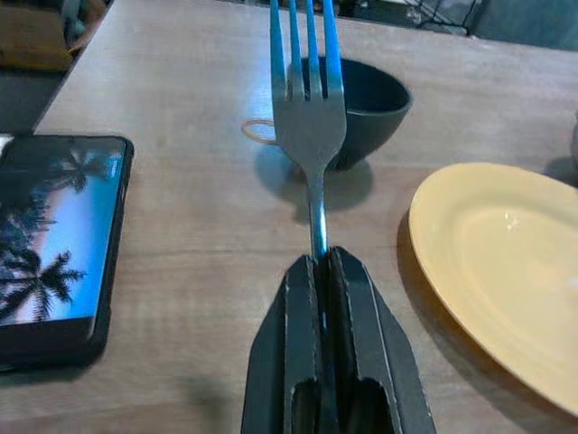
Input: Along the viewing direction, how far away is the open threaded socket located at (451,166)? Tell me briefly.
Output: I can't see the open threaded socket here.
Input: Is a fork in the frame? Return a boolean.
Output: true
